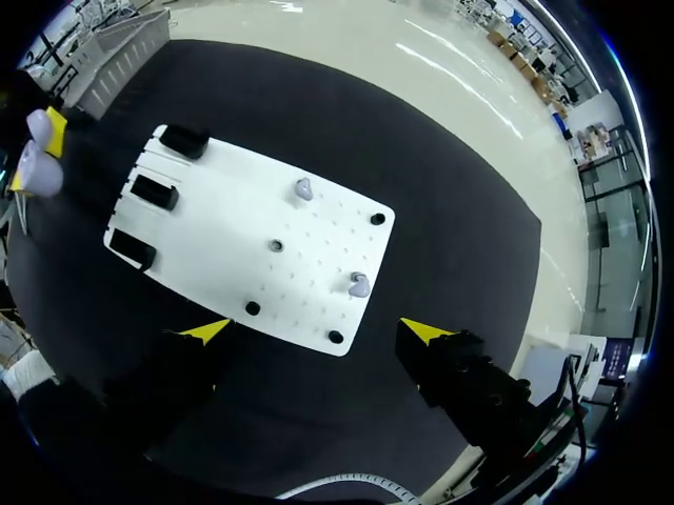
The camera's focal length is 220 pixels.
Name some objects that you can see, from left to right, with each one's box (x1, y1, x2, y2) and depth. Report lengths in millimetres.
white perforated board: [104, 126, 395, 356]; 193 mm
black round cap: [245, 301, 260, 316]; 183 mm
gray plastic knob: [295, 178, 314, 201]; 178 mm
gray plastic knob: [349, 272, 371, 298]; 177 mm

